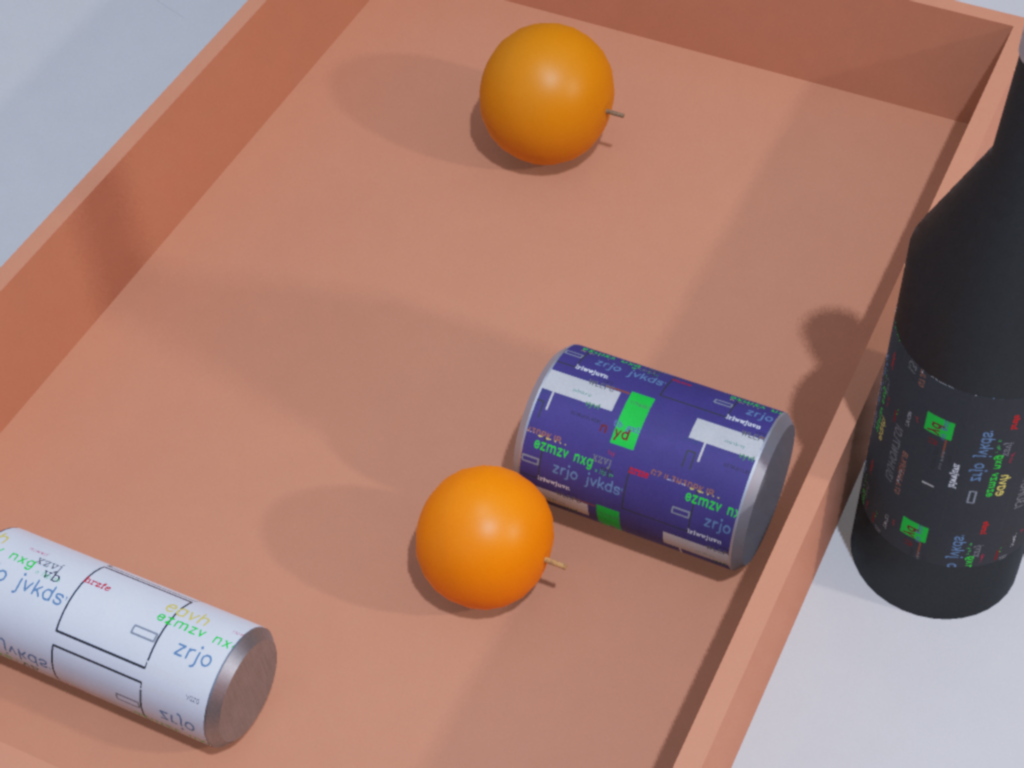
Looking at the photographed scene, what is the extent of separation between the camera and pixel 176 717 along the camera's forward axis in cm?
71.5

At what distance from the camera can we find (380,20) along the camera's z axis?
107.0cm

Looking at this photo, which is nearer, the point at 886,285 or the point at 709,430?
the point at 709,430

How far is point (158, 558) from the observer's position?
808mm

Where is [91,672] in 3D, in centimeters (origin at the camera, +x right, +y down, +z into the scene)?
(-17.4, 12.0, 72.5)

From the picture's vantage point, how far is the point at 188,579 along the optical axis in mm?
800

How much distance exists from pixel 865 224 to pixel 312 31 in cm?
34.2

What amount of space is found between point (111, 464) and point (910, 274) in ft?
1.31

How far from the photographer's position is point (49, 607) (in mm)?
731

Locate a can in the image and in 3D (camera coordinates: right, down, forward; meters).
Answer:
(132, 640), at (-0.156, 0.105, 0.718)

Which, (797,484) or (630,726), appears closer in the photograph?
(630,726)

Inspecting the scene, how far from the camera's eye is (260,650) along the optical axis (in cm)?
72.7

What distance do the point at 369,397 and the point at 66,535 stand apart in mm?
160

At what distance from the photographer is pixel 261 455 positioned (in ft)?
2.78

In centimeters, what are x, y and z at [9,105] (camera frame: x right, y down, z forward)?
(-29.6, -16.4, 103.1)

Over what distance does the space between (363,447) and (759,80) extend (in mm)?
347

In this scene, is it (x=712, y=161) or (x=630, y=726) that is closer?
(x=630, y=726)

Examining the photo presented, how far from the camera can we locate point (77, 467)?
845mm
